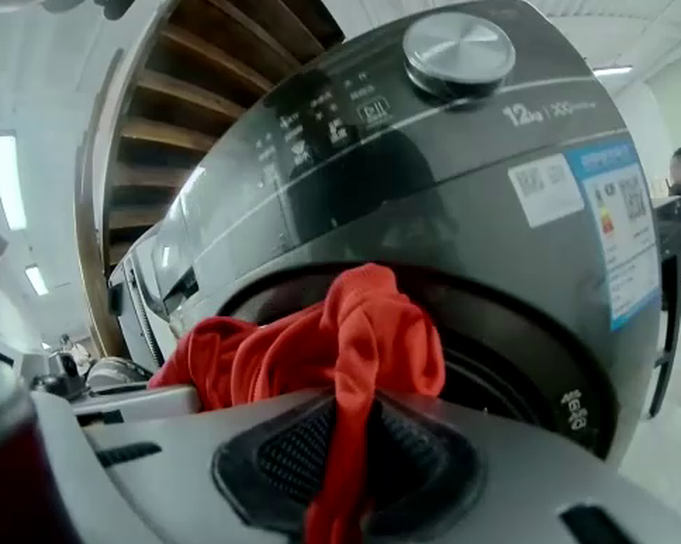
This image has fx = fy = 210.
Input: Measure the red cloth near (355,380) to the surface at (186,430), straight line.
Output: 0.071 meters
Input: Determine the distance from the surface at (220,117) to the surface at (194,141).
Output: 0.226 meters
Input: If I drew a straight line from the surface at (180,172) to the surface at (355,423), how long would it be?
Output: 1.763 meters
